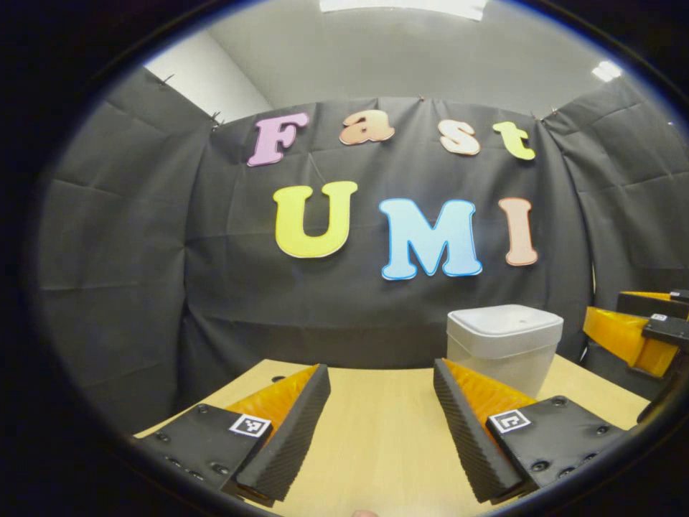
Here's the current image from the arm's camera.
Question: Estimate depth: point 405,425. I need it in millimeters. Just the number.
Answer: 408

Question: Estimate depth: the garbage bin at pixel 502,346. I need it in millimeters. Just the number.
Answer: 304

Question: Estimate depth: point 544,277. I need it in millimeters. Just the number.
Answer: 751

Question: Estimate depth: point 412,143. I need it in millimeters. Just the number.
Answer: 926

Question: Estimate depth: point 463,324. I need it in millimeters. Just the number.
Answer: 409

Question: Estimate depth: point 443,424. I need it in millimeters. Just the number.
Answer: 381

